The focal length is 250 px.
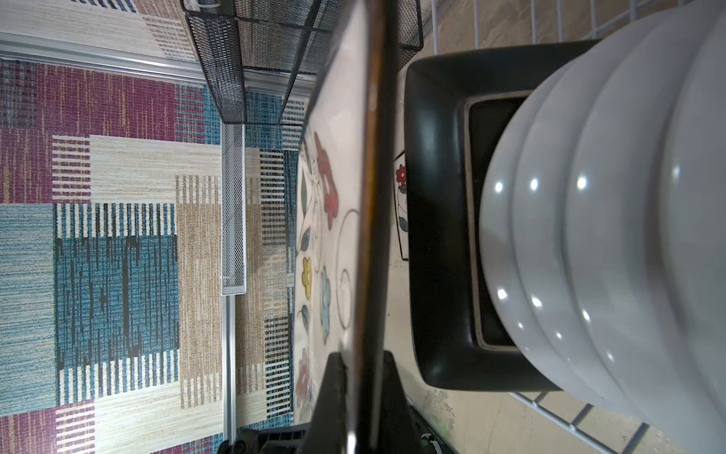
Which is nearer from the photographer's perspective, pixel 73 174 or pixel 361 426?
pixel 361 426

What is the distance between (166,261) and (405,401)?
2.334ft

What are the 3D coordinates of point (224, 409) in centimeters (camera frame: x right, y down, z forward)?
(-33.7, 43.4, 63.6)

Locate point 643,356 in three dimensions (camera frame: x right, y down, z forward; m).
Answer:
(0.104, 0.045, 0.093)

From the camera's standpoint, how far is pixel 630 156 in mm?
92

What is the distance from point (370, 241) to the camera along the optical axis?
0.066 m

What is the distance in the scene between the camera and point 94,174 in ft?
1.833

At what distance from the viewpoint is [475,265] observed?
14.8cm

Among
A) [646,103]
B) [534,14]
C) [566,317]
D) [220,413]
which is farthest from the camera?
[220,413]

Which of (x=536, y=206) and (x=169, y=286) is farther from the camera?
(x=169, y=286)

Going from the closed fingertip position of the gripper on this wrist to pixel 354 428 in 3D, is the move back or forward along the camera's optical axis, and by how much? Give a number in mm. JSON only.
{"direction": "back", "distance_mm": 29}

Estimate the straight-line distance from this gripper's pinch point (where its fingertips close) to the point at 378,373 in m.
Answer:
0.033

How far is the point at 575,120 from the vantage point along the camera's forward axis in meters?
0.111

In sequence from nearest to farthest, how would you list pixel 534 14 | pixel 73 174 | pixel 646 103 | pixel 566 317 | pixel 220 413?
1. pixel 646 103
2. pixel 566 317
3. pixel 534 14
4. pixel 73 174
5. pixel 220 413

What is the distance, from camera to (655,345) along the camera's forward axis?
0.088 metres

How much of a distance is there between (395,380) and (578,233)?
92 millimetres

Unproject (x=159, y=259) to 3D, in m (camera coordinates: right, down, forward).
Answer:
(-0.469, 0.078, 0.598)

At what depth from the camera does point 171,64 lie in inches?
23.42

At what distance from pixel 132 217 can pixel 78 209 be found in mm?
95

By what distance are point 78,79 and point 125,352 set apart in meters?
0.570

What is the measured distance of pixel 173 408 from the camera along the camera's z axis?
1.968ft

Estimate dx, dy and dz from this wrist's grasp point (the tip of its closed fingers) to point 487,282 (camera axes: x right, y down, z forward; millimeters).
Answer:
(74, -19, 52)

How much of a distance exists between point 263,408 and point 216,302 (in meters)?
0.293

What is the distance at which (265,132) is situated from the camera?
0.690m

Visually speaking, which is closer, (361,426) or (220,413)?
(361,426)

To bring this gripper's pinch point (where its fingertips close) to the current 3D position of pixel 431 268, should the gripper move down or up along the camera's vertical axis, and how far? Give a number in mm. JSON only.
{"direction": "up", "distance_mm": 24}

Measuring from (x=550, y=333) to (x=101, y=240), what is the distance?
791mm
